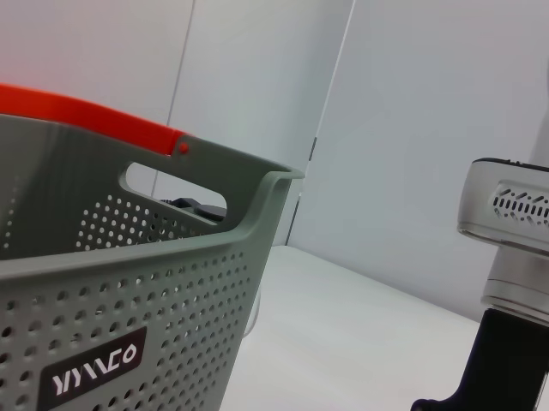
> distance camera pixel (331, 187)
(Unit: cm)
93.9
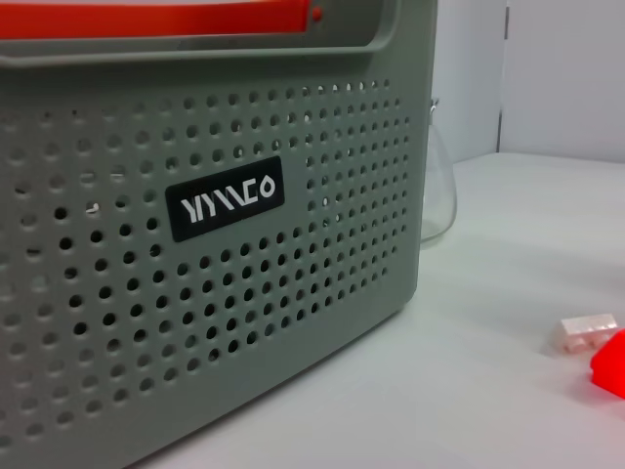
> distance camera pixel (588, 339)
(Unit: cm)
32.1
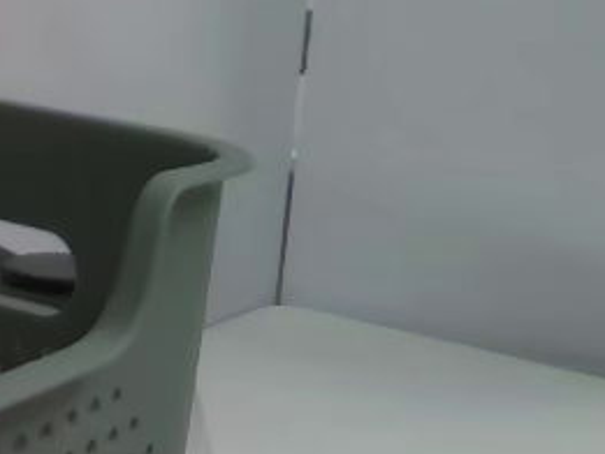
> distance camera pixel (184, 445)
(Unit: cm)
39.1
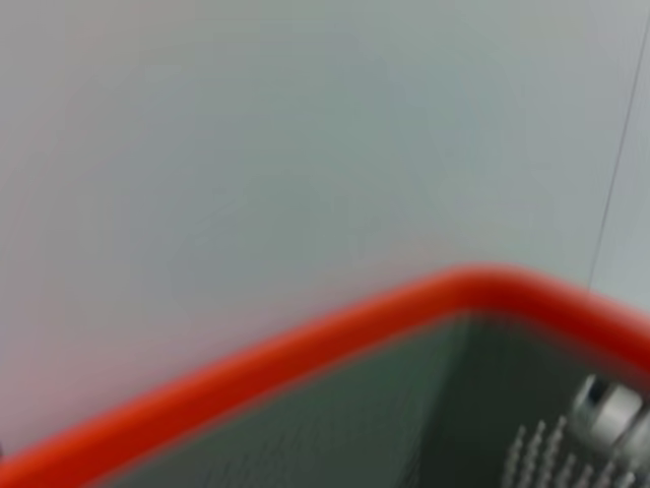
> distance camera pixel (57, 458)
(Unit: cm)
24.0
